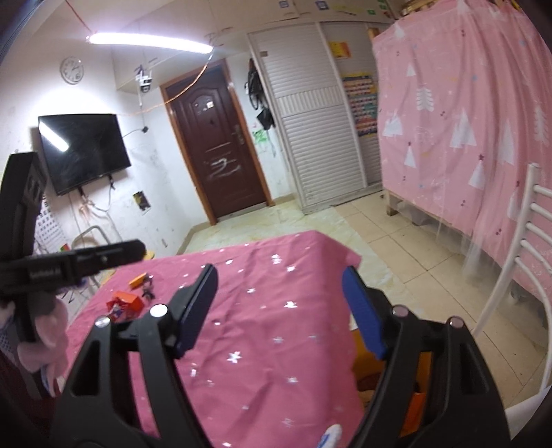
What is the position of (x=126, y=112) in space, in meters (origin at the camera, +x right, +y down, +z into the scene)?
(-1.679, -1.157, 1.661)

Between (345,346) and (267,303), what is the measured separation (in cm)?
11.3

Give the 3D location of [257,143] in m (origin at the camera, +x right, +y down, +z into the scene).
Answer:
(-0.271, -0.908, 2.503)

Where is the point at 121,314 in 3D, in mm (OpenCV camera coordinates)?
(-276, 168, 264)

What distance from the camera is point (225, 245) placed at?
2.185 m

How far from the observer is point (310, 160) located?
2042 millimetres

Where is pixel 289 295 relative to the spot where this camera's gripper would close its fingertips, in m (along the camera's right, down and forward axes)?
(0.011, 0.064, 0.131)

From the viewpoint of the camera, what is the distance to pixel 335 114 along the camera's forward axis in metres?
1.884

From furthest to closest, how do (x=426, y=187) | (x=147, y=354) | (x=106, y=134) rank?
(x=106, y=134) > (x=426, y=187) > (x=147, y=354)

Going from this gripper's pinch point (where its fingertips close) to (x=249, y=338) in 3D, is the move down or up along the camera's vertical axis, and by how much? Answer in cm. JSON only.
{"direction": "down", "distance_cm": 10.0}

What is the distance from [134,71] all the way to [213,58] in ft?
3.188

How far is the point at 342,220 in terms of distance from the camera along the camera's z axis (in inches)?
75.98

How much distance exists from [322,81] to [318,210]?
1359 mm

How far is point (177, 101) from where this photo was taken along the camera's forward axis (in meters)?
2.218

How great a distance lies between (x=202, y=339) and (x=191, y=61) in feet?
8.551

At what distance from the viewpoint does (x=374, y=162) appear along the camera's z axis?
214.5 centimetres

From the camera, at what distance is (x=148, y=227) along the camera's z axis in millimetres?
1772

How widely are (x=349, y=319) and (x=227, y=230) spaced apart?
2.370 metres

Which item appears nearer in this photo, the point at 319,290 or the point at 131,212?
the point at 319,290

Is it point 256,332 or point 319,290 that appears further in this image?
point 319,290

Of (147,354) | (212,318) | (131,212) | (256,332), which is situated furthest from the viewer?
(131,212)

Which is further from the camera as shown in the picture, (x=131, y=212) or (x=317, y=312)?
(x=131, y=212)

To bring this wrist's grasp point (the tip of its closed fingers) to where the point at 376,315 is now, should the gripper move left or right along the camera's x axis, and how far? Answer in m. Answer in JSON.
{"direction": "right", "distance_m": 0.037}

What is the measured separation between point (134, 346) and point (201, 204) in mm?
2829

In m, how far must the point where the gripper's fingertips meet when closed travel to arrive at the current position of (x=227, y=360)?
0.145

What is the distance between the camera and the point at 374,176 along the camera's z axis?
221.1 centimetres

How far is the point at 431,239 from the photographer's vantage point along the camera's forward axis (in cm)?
123.5
